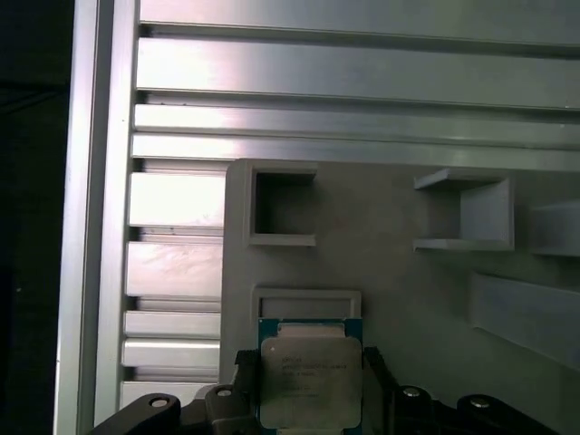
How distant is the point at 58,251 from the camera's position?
40.65 inches

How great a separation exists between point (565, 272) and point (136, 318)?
0.823 feet

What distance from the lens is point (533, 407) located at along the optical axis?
0.205 meters

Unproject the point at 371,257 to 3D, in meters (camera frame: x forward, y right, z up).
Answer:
(0.204, 0.047, -0.021)

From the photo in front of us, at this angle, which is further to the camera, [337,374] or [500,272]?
[500,272]

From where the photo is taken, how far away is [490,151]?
8.49 inches

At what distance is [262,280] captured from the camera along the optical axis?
0.200m

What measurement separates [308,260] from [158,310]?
92mm

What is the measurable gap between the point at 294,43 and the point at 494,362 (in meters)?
0.219

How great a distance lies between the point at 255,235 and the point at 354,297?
66 millimetres

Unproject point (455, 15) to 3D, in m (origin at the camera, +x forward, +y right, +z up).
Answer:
(0.217, 0.102, 0.125)

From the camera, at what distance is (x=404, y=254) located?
0.204m

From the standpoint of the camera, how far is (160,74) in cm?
21.0

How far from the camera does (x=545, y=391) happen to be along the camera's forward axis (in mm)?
205

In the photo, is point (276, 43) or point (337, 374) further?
point (276, 43)

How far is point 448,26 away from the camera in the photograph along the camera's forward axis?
0.710 ft

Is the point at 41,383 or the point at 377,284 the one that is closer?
the point at 377,284
